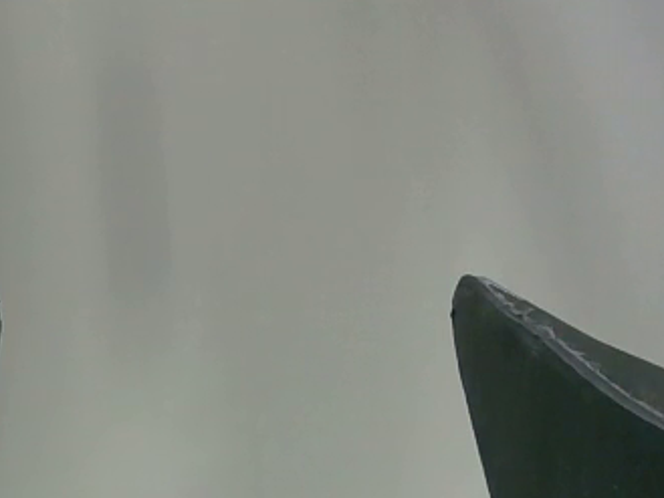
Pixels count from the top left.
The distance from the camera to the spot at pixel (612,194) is 45.8 cm.
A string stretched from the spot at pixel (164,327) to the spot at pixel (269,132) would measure 10.2 cm.
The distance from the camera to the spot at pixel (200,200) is 34.9 cm.
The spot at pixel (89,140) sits 32.7 cm from the camera.
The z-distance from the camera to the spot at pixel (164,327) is 34.0 cm.
